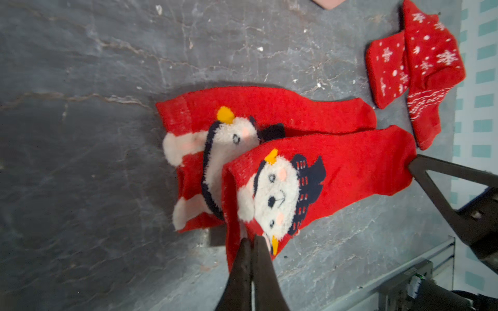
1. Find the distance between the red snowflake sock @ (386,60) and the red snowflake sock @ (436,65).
about 11.3 cm
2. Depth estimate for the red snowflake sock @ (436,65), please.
about 27.0 cm
